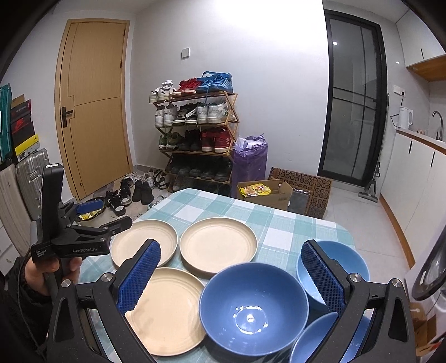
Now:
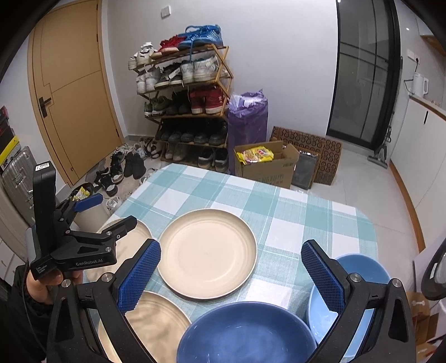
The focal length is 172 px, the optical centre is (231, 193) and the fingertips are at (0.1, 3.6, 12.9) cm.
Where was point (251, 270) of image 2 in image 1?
[252, 258]
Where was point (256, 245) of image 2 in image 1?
[257, 243]
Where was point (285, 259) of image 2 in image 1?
[279, 254]
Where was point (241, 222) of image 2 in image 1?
[246, 227]
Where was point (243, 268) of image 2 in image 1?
[246, 257]
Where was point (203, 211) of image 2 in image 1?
[216, 219]
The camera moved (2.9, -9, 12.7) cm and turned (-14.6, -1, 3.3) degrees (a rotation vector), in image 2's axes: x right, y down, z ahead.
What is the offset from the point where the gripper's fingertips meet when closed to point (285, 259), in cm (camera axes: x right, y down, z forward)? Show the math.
In image 1: (279, 254)
Lens distortion: small
With the camera's turn undone = (279, 254) rotated by (14.6, 1, -3.3) degrees = (282, 205)
Shift in y = 205 - 259 = -54 px
Pixels from centre = 205 - 193 = 12 px
Depth = (focal length × move down - pixels from centre × move ahead) / shift = (172 × (-9) - 12 × 12.7) / (-54) = (-1548 - 152.4) / (-54) = -1700.4 / (-54) = 31.5 cm
Right of the camera ≈ 11.0 cm
Down from the camera ≈ 13.4 cm
From the fingertips = (right, down, depth) - fingertips = (11.0, 13.4, 31.5) - (0.1, 3.6, 12.9) = (10.9, 9.8, 18.6) cm
Would the fingertips close on that exact spot? no
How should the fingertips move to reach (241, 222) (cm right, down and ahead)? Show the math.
In image 1: (246, 227)
Lens distortion: small
With the camera's turn undone = (246, 227) rotated by (14.6, 1, -3.3) degrees = (249, 182)
Shift in y = 182 - 222 = -40 px
Pixels from centre = 182 - 193 = -11 px
Depth = (focal length × move down - pixels from centre × move ahead) / shift = (172 × (-9) - (-11) × 12.7) / (-40) = (-1548 - (-139.7)) / (-40) = -1408.3 / (-40) = 35.2 cm
Right of the camera = (x - centre x) × depth / focal length = (241 - 231) × 35.2 / 172 = 2.0 cm
Down from the camera = (y - centre y) × depth / focal length = (222 - 193) × 35.2 / 172 = 5.9 cm
From the fingertips = (right, down, depth) - fingertips = (2.0, 5.9, 35.2) - (0.1, 3.6, 12.9) = (1.9, 2.3, 22.3) cm
Would the fingertips close on that exact spot? no
